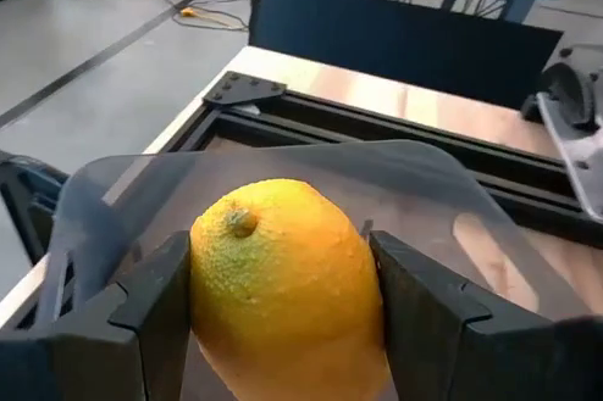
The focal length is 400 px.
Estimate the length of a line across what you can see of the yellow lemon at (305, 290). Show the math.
True size ≈ 4.3 cm
Edge pixels: (191, 297), (379, 286)
Size in pixels = √((379 - 191)² + (297 - 286)²) = 188 px
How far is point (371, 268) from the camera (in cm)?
9.2
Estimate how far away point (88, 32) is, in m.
2.534
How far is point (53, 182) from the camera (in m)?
0.222
